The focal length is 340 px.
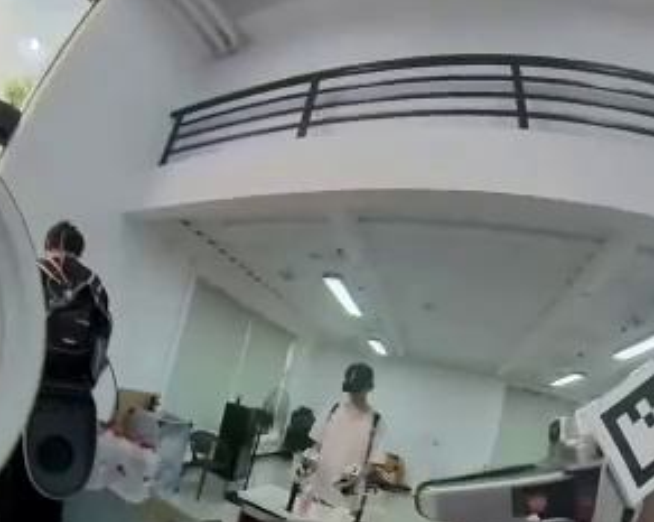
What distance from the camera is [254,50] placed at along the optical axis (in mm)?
3547

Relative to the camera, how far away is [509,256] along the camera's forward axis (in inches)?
107.02

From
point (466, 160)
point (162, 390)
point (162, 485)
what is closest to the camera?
point (466, 160)

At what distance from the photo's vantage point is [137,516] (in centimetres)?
156.8

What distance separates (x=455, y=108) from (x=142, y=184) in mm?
2592

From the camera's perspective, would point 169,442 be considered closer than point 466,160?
No

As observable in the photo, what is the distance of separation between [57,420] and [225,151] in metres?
2.238

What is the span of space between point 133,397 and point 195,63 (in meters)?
3.816

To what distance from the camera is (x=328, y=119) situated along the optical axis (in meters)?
2.622

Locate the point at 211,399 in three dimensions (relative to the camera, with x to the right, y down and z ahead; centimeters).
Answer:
(-149.0, 180.9, 398.6)

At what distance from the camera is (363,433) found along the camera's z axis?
1981 millimetres

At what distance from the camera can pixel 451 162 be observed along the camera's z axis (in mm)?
1949

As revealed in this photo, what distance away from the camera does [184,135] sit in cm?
322.0

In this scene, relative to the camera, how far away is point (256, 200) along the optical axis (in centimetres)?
236.9

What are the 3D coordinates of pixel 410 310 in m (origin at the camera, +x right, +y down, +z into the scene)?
(1.056, 0.582, 4.272)

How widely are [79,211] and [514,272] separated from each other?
3.695 metres

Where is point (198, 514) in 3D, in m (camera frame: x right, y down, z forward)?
(-1.074, 2.244, 2.282)

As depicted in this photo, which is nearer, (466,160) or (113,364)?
(466,160)

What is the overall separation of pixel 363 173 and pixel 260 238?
5.462 ft

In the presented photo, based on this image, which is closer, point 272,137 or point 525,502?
point 525,502

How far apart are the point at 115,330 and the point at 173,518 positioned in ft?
5.909

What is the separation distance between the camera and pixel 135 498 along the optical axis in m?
1.797

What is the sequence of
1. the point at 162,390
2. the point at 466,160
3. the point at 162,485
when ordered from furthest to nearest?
the point at 162,390, the point at 162,485, the point at 466,160
